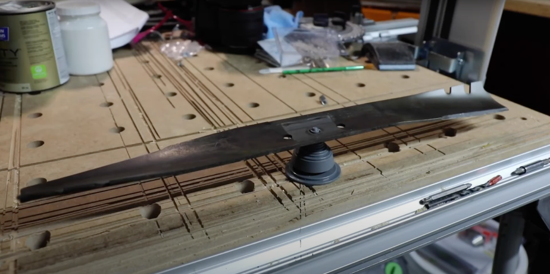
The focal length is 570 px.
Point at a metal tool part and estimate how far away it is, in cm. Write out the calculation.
Location: (275, 139)
Edges: (18, 196), (490, 96)
Apparent span = √((490 − 18)² + (196 − 96)²) = 482 px
Real span ≈ 45.6 cm
Distance = focal length × real span / apparent span = 570 × 45.6 / 482 = 53.9 cm
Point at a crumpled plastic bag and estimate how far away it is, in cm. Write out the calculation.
Location: (181, 49)
Edges: (161, 50), (202, 47)
Apparent span = √((202 − 161)² + (50 − 47)²) = 41 px
Real span ≈ 6.3 cm
Distance = focal length × real span / apparent span = 570 × 6.3 / 41 = 87.6 cm
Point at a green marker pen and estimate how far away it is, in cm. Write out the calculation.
Location: (323, 69)
Edges: (283, 72), (364, 67)
Apparent span = √((364 − 283)² + (72 − 67)²) = 81 px
Real span ≈ 11.1 cm
Distance = focal length × real span / apparent span = 570 × 11.1 / 81 = 78.1 cm
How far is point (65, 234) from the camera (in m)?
0.492
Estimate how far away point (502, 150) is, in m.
0.589
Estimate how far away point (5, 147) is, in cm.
59.0
